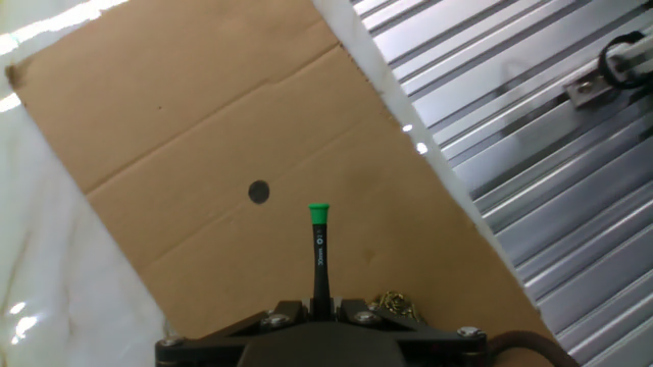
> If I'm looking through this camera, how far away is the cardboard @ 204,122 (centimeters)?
45.0 centimeters.
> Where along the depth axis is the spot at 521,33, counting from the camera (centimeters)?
50.2 centimeters.
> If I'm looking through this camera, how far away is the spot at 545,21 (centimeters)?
50.6 centimeters.
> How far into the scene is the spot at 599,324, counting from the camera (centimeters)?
47.0 centimeters.
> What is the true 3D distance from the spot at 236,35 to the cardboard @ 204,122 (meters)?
0.094 meters.
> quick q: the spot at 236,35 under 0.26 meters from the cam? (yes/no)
No.
